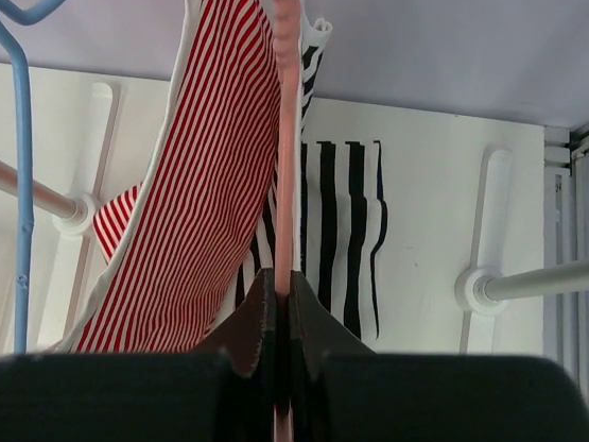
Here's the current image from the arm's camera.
Estimate how far from the lens point [163, 235] is. Answer in mm. Number only.
236
Let me know the depth of point [99, 58]. Answer in mm. Number only.
554
I want to know how far point [383, 188] is from the camera. Answer in mm. Number only.
546
